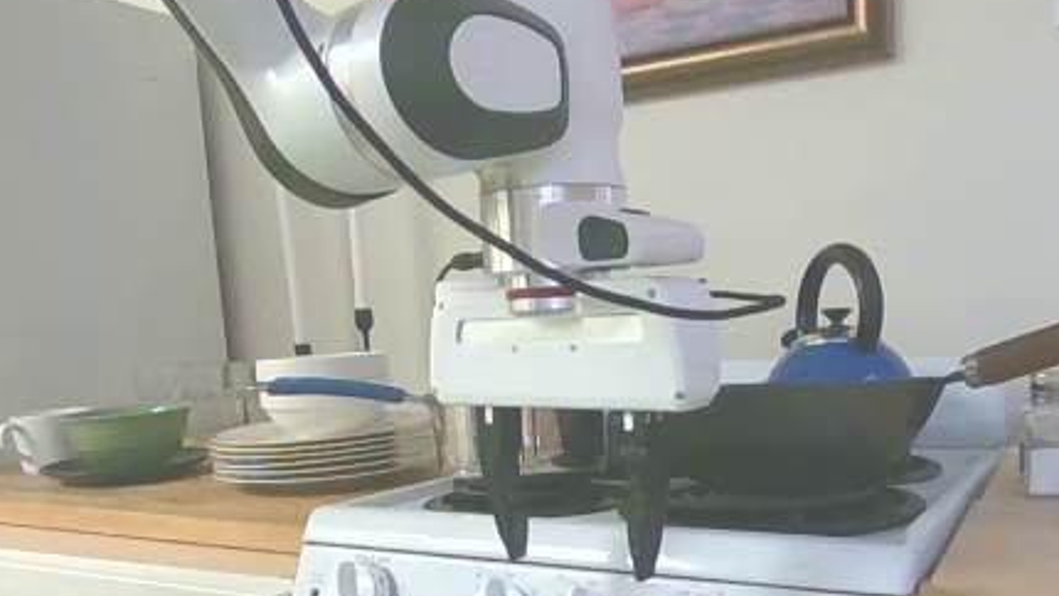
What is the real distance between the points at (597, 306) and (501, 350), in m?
0.08
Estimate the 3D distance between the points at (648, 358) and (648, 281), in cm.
4.2
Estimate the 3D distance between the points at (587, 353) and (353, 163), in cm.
16.0
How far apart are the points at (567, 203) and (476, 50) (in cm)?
9.9
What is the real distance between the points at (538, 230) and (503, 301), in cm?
6.5
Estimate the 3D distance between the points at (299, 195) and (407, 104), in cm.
13.6
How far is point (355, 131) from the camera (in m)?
0.48
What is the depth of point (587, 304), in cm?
54.7
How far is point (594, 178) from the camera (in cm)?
53.9
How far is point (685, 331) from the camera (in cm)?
51.4
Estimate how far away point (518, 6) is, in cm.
48.4
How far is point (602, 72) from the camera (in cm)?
53.7
